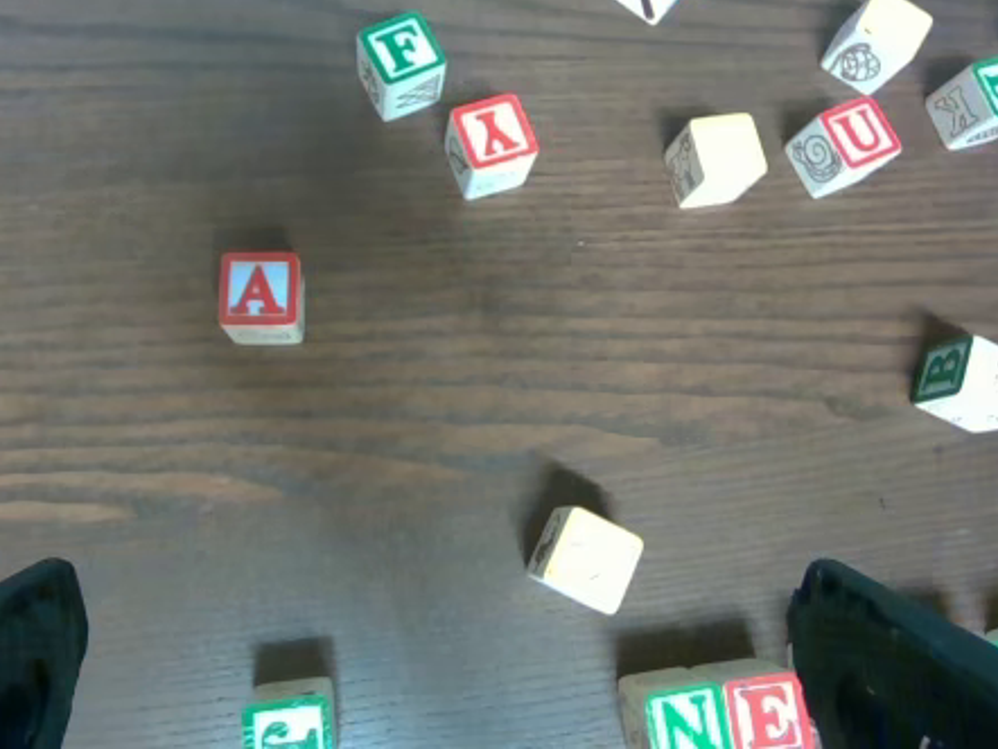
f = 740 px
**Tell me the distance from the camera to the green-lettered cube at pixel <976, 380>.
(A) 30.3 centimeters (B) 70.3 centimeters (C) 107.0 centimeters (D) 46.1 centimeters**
(A)

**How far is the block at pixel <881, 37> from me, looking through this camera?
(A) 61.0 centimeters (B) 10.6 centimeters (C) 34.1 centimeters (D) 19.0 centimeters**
(C)

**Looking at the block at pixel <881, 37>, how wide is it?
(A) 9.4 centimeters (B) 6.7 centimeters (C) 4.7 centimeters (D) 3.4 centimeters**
(D)

